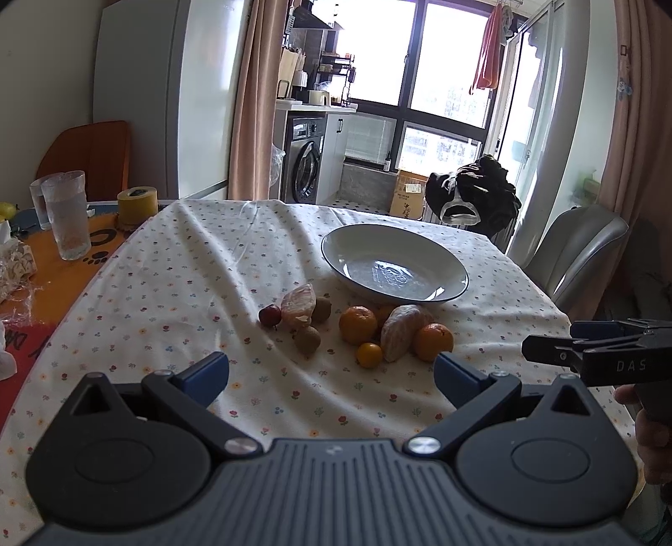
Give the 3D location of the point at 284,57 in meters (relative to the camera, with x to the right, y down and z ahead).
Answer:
(-0.264, -1.225, 1.387)

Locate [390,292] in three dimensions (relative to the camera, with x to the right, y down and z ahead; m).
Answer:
(0.073, 0.015, 0.395)

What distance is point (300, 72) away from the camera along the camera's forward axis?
187.3 centimetres

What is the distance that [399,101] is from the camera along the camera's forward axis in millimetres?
2466

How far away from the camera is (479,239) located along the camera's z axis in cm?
64.6

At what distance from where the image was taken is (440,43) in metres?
2.030

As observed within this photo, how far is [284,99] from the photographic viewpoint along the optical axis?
1553mm

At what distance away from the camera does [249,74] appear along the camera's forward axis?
1032 mm

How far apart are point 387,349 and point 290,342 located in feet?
0.308

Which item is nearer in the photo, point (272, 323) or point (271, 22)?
point (272, 323)

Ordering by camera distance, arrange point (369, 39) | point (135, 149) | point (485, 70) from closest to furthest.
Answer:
point (135, 149) → point (485, 70) → point (369, 39)

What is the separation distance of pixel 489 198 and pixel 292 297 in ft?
3.757

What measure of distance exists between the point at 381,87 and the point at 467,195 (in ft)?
6.205

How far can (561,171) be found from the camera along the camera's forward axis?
1027 millimetres

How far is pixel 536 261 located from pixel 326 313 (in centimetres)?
126.1

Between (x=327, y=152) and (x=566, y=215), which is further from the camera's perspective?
(x=327, y=152)

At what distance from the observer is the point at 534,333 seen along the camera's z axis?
371 mm

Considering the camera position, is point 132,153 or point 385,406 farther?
point 132,153

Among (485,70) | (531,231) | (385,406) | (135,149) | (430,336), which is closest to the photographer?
(385,406)

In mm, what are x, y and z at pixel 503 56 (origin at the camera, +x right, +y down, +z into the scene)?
(1250, -1639, 1583)

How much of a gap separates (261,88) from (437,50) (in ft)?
6.467

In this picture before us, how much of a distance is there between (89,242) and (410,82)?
279.7 cm

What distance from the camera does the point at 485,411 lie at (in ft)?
0.229
